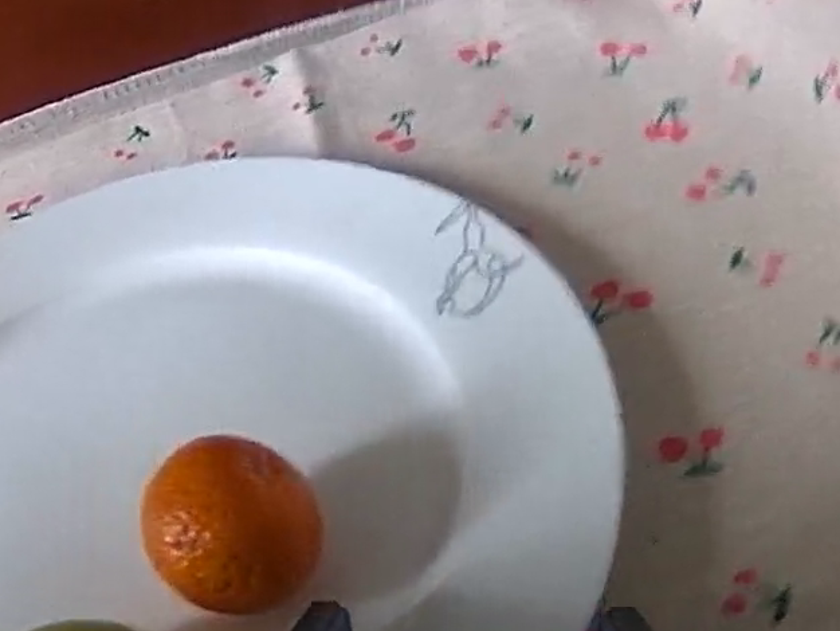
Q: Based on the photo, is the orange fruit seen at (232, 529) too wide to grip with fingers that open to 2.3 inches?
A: No
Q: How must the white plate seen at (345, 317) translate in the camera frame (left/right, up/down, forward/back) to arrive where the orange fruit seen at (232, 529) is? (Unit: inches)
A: Left by 0.5 inches; down by 1.6 inches; back by 2.4 inches
